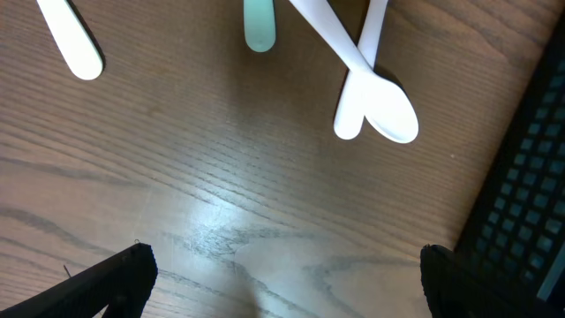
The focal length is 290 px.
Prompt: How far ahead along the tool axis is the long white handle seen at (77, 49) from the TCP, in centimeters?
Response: 14.4 centimeters

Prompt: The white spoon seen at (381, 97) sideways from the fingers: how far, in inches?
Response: right: 2.9 inches

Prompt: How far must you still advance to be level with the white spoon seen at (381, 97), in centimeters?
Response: 14.2 centimeters

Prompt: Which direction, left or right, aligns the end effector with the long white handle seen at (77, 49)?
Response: left

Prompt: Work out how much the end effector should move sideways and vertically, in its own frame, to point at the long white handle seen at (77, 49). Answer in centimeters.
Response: left: 14.6 centimeters, up: 5.4 centimeters

